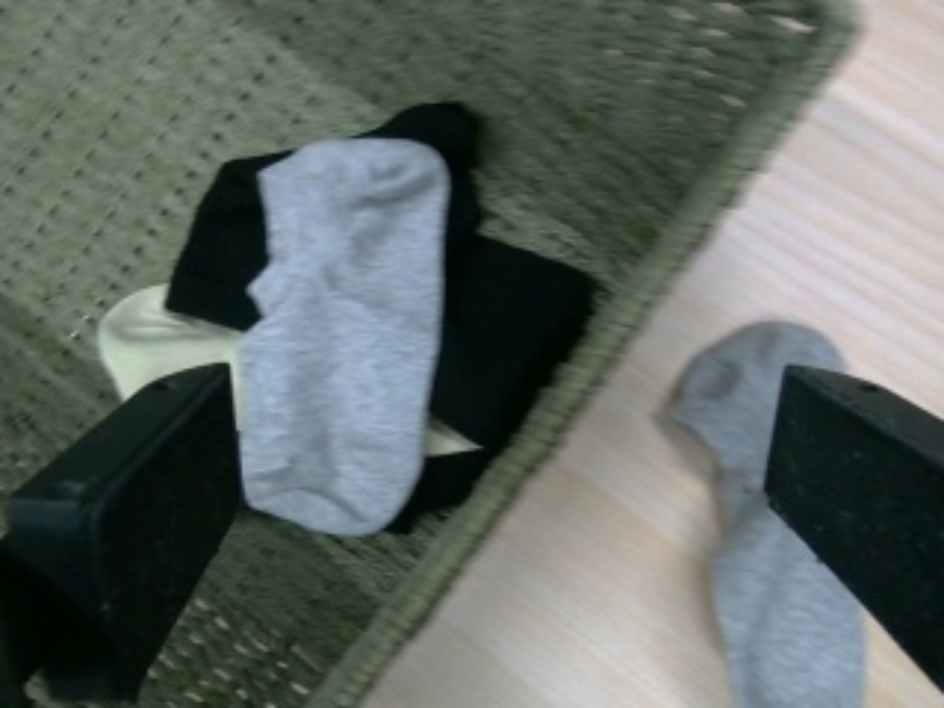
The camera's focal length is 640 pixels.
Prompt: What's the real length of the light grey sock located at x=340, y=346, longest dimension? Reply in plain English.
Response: The longest side of the light grey sock located at x=340, y=346 is approximately 14.1 cm.

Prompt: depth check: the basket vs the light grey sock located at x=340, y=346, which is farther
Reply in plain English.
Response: From the camera's viewpoint, the farther of the basket and the light grey sock located at x=340, y=346 is the basket.

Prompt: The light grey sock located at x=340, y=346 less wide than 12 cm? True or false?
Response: True.

